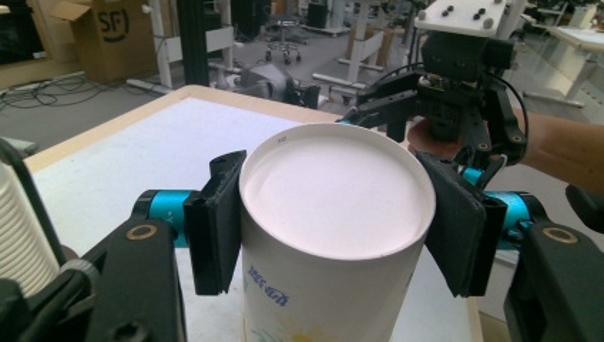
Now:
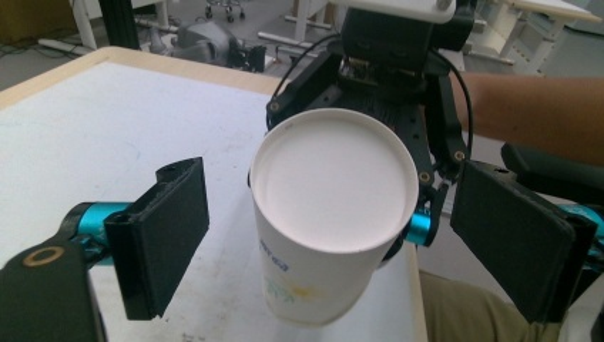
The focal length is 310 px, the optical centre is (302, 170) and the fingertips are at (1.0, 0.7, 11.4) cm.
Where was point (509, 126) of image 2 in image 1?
[584, 168]
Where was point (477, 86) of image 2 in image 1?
[545, 126]
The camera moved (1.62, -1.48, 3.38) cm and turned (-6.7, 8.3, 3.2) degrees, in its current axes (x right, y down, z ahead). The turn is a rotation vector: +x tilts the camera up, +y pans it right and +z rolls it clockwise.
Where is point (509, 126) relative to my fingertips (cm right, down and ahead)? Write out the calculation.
Same point in image 1: (584, 168)
Lens distortion: small
With the camera's turn undone = (584, 168) rotated by (6.7, -8.3, -3.2) degrees = (512, 121)
Parallax in y = 121 - 126 = -5 px, too small to triangulate
Estimated depth: about 28.3 cm
Right of the camera: about 19.1 cm
Down from the camera: about -4.1 cm
From the fingertips = (right, down, depth) - fingertips = (19.1, -4.1, 28.3) - (1.0, 0.7, 11.4) = (18.1, -4.8, 16.9) cm
Between the fingers? no
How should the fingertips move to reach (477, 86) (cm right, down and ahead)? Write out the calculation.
Same point in image 1: (545, 126)
Lens distortion: small
With the camera's turn undone = (545, 126) rotated by (6.7, -8.3, -3.2) degrees = (481, 83)
Parallax in x = 481 - 477 = 4 px, too small to triangulate
Estimated depth: about 27.0 cm
Right of the camera: about 15.4 cm
Down from the camera: about -7.4 cm
From the fingertips = (right, down, depth) - fingertips = (15.4, -7.4, 27.0) - (1.0, 0.7, 11.4) = (14.4, -8.1, 15.6) cm
Between the fingers? no
